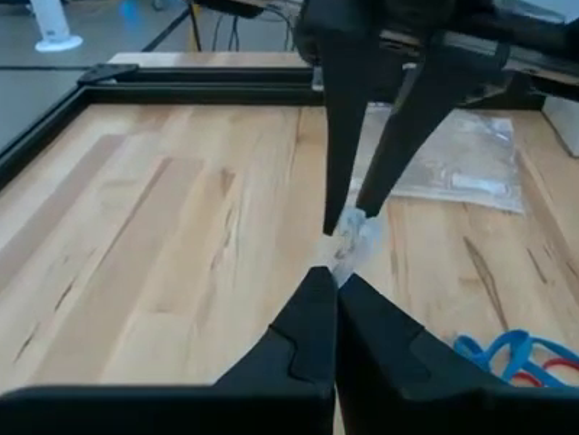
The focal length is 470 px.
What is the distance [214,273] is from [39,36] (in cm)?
384.3

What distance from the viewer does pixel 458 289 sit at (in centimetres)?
32.2

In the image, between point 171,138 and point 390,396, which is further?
point 171,138

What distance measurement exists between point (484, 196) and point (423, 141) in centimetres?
26.1

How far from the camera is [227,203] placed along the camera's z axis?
412 mm

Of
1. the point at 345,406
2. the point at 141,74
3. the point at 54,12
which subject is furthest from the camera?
the point at 54,12

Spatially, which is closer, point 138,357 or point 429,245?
point 138,357

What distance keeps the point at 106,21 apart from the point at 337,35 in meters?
4.192

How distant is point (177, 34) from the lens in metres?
3.376

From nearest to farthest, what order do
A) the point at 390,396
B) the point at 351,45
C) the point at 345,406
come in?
the point at 390,396 < the point at 345,406 < the point at 351,45

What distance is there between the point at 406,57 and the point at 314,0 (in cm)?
4.1

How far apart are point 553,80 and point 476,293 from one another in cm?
17.2

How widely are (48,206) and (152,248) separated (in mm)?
125

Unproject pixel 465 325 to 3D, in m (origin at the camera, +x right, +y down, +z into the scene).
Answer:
(0.112, 0.068, 0.297)

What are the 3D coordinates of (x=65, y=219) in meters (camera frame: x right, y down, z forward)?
(-0.192, 0.002, 0.403)

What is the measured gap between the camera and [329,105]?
16.4 cm

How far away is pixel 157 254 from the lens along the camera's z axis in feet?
1.193

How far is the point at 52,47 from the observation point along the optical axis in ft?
10.578

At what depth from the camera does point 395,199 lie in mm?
404

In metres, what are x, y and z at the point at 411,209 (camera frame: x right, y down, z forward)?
(0.102, -0.007, 0.393)

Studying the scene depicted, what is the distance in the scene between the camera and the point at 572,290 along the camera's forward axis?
31.7 cm

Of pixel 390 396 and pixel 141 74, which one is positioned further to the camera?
pixel 141 74

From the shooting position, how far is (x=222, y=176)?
44.6cm
